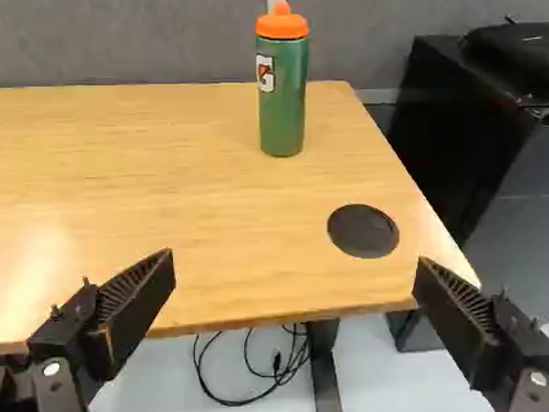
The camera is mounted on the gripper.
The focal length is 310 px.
The nearer to the camera, of the wooden table at <102, 181> and the round black grommet at <362, 233>, is the round black grommet.
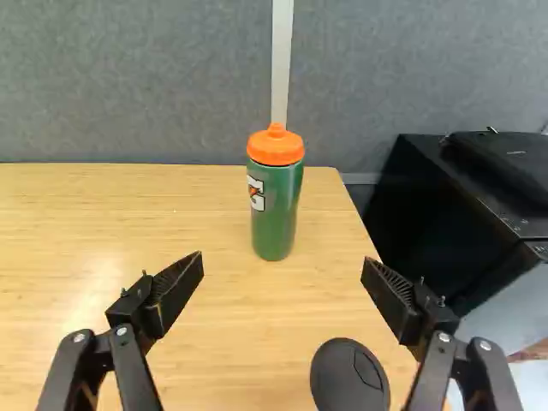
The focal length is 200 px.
The nearer to the camera, of the spot at <420, 23> and the tabletop at <98, 277>, is the tabletop at <98, 277>.
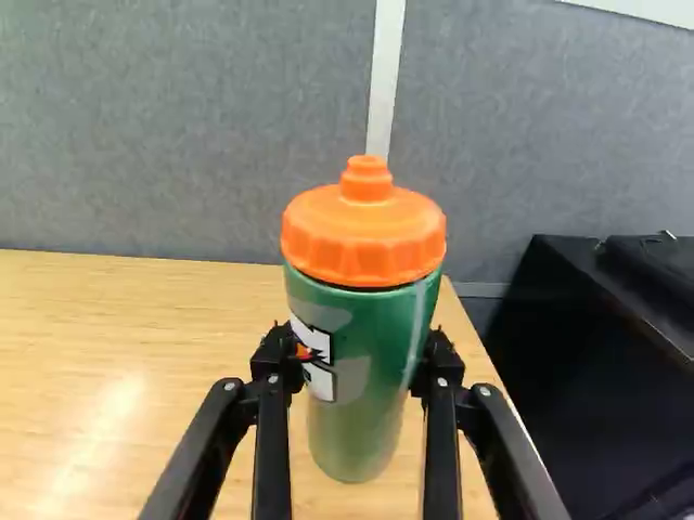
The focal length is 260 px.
The nearer to the camera, of the table at <141, 347> and the spot at <570, 363>, is the table at <141, 347>.
